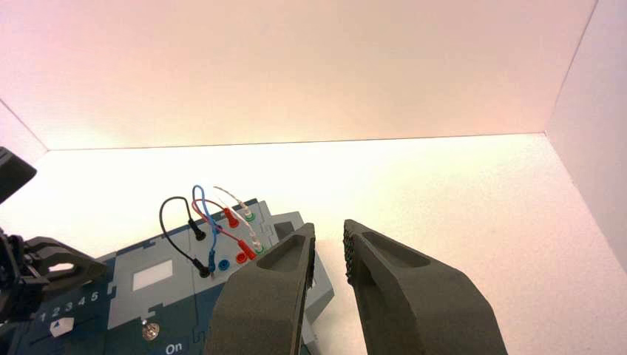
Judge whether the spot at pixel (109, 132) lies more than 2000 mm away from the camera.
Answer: No.
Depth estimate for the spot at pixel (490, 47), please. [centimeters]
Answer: 46.3 cm.
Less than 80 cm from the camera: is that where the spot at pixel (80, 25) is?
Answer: Yes.
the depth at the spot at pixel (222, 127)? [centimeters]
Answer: 64.5 cm.
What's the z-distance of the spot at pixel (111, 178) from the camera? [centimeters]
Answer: 67.0 cm.
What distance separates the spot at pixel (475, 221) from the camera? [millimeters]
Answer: 451 mm.
